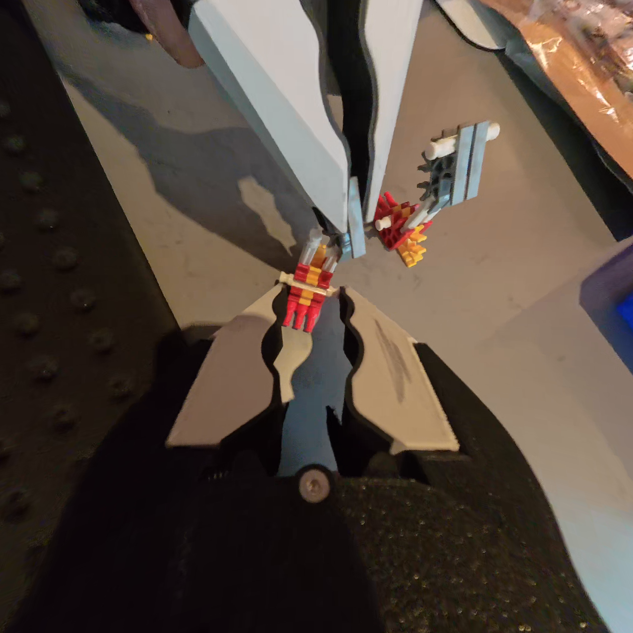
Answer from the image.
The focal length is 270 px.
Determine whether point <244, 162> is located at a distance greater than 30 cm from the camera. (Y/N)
N
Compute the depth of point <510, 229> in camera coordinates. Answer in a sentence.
Point <510, 229> appears at a camera distance of 18.7 cm.
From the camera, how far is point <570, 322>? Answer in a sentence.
Judging by eye, point <570, 322> is 17.7 cm from the camera.
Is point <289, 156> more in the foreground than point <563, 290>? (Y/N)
Y
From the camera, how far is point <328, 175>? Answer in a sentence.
Judging by eye, point <328, 175> is 8.0 cm from the camera.
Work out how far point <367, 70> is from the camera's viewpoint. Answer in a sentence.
The picture puts point <367, 70> at a depth of 7.2 cm.
